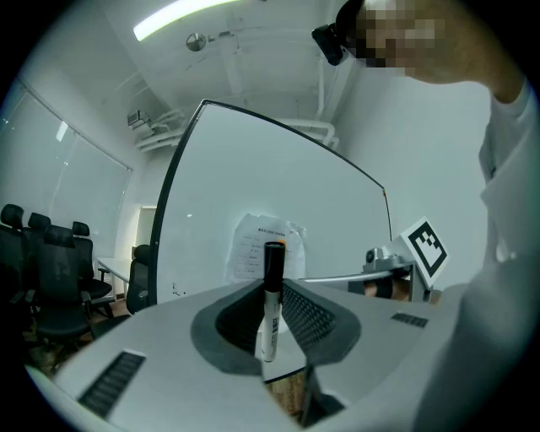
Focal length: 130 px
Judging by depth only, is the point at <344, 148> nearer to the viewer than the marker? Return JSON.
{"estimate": false}
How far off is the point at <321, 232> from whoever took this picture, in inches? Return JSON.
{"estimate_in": 15.3}
